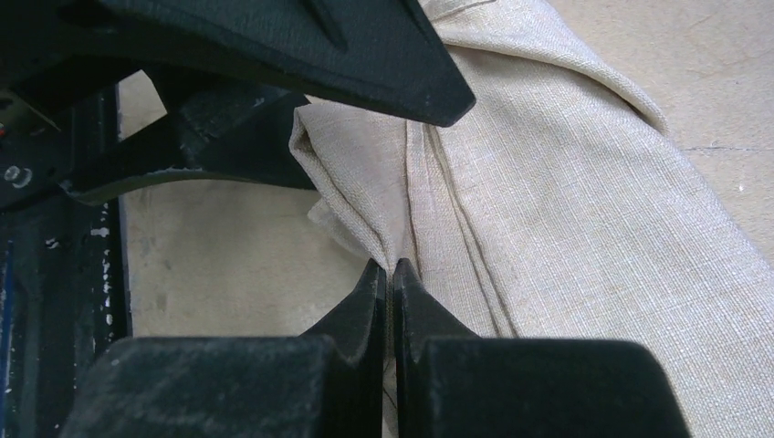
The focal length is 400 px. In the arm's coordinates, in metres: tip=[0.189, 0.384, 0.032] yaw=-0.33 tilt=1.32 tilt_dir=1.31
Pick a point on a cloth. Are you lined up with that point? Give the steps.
Cloth: pixel (555, 218)
Spot straight below the gripper: (390, 265)
Offset right in the image: about 0.064 m
Offset up in the image: about 0.020 m
Image right, in the arm's axes = (cos(yaw), sin(yaw)) = (cos(-0.33), sin(-0.33)) = (0.946, -0.324)
Image up, in the arm's axes = (-sin(yaw), cos(yaw)) = (0.324, 0.946)
Move = offset right * image right + offset up * image up = 0.064 * (0.946, -0.324) + 0.020 * (0.324, 0.946) = (0.067, -0.002) m
Goal = tip + move = (0.189, 0.384) + (0.067, -0.002) = (0.256, 0.382) m
Distance to move = sqrt(0.067^2 + (-0.002)^2) = 0.067 m
Lined up (within 0.02 m)? 0.067 >= 0.02, so no
